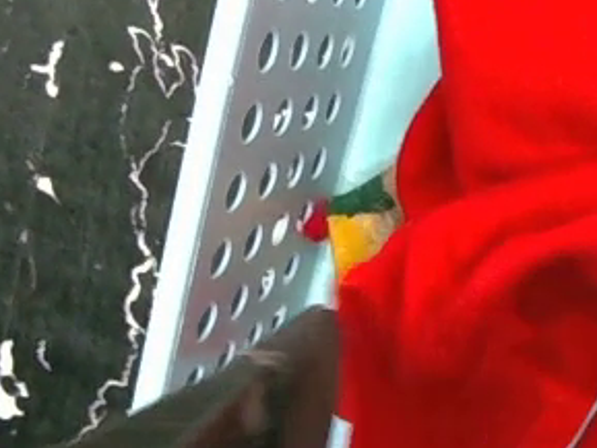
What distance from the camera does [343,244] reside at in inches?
9.17

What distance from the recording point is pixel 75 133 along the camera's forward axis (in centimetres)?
28.3

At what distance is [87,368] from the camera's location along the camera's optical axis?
0.300m

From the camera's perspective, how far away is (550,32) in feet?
0.534

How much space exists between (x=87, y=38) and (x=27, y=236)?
64mm

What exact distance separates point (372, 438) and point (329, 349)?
35 millimetres

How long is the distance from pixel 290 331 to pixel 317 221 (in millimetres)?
113

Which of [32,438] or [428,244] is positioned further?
[32,438]

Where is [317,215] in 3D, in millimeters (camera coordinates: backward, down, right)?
(-245, -2, 6)

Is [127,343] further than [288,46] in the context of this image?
Yes

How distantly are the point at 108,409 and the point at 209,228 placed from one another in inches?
5.24

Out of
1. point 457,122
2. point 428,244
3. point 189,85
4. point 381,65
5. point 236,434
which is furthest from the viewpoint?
point 189,85

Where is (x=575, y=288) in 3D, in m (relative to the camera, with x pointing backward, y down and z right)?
(-0.150, 0.011, 0.047)

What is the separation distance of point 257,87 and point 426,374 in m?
0.067

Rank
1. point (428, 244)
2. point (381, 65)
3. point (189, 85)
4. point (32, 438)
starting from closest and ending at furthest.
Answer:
point (428, 244)
point (381, 65)
point (189, 85)
point (32, 438)

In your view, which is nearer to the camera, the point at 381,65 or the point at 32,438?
the point at 381,65

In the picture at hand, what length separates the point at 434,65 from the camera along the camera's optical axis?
23.9 cm

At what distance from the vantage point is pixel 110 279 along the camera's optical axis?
291 mm

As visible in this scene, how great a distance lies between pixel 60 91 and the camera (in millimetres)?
282

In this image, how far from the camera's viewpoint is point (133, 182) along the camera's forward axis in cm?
28.1

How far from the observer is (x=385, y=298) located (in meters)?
0.163

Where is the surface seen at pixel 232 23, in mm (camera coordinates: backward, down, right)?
(-172, -37, -11)

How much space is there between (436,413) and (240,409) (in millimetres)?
73
